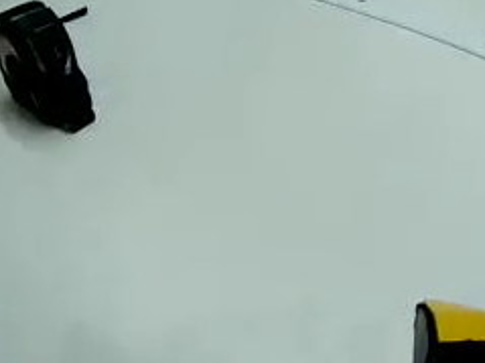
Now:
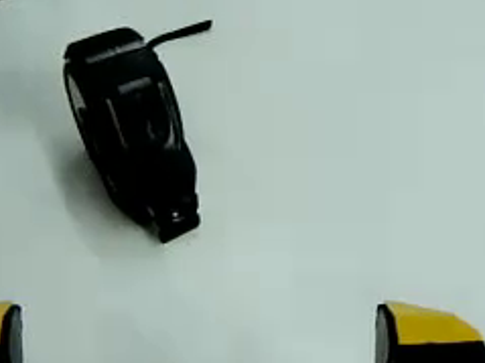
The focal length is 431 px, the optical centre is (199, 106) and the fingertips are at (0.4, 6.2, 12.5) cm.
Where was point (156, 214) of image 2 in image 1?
[67, 111]
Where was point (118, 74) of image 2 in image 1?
[34, 22]
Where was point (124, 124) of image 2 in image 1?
[41, 53]
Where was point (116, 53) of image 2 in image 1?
[32, 12]
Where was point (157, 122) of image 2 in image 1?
[61, 48]
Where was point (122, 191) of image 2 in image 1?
[43, 105]
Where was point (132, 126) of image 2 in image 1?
[46, 53]
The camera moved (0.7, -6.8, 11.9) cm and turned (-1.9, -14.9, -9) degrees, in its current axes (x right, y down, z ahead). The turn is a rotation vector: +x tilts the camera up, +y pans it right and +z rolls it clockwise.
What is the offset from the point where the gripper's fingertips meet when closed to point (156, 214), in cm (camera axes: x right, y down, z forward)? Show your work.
Same point in image 1: (67, 111)
Lens distortion: small
Corrected for the turn = (67, 111) rotated by (1.9, 14.9, 9) degrees = (184, 86)
Shift in y = 86 - 214 = -128 px
Pixels from centre = 86 - 106 = -20 px
Depth = (focal length · move down - pixels from centre · move ahead) / shift = (431 · (-6.8) - (-20) · 11.9) / (-128) = (-2930.8 - (-238)) / (-128) = -2692.8 / (-128) = 21.0 cm
Right of the camera = (x - centre x) · depth / focal length = (156 - 199) · 21.0 / 431 = -2.1 cm
Down from the camera = (y - centre y) · depth / focal length = (214 - 106) · 21.0 / 431 = 5.3 cm
From the fingertips = (right, down, depth) - fingertips = (-2.1, 5.3, 21.0) - (0.4, 6.2, 12.5) = (-2.5, -0.9, 8.5) cm
Between the fingers? no
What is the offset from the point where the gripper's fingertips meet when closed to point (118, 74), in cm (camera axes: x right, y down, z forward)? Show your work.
Same point in image 1: (34, 22)
Lens distortion: too large to triangulate
Depth ≈ 19.3 cm
Right of the camera = (x - centre x) · depth / focal length = (118 - 199) · 19.3 / 431 = -3.6 cm
Down from the camera = (y - centre y) · depth / focal length = (74 - 106) · 19.3 / 431 = -1.4 cm
From the fingertips = (right, down, depth) - fingertips = (-3.6, -1.4, 19.3) - (0.4, 6.2, 12.5) = (-4.0, -7.6, 6.8) cm
Between the fingers? no
